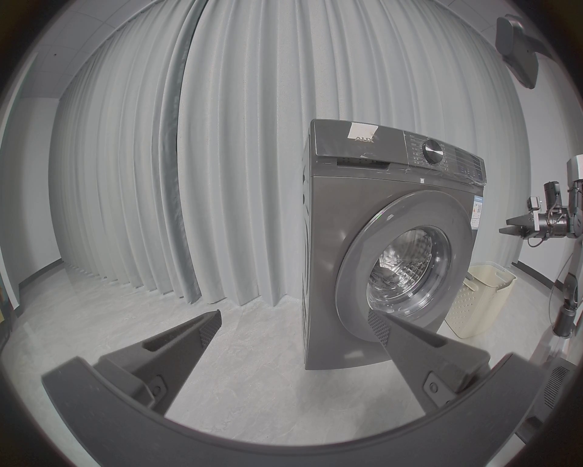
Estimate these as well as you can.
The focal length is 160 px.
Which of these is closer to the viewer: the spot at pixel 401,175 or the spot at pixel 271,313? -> The spot at pixel 401,175.
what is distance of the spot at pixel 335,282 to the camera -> 37.5 cm.
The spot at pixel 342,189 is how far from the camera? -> 31.3 cm.
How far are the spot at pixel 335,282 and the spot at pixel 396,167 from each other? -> 30.4 cm.
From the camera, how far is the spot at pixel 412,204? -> 31.7 cm.
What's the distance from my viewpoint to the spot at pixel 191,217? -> 73.4 cm.
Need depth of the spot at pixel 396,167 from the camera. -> 28.8 cm.
